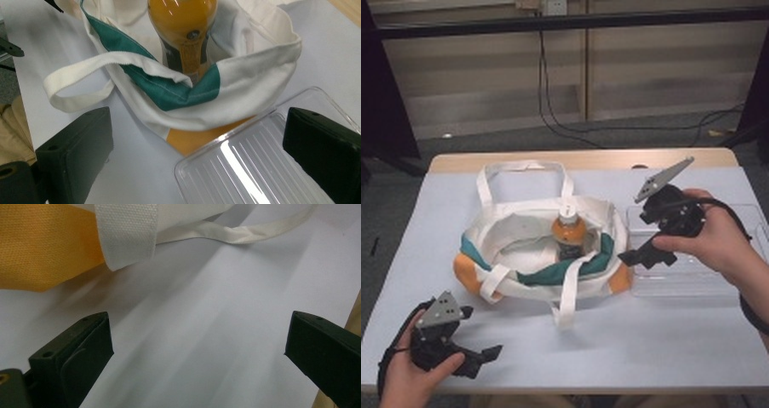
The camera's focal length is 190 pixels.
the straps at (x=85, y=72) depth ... 160 millimetres
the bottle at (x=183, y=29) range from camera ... 147 millimetres
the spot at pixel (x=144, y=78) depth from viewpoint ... 173 millimetres
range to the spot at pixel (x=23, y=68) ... 285 millimetres
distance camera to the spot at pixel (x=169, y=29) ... 149 millimetres
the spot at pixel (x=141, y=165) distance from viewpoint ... 227 millimetres
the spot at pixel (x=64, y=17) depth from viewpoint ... 318 millimetres
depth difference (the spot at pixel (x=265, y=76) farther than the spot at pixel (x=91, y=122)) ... 87 millimetres
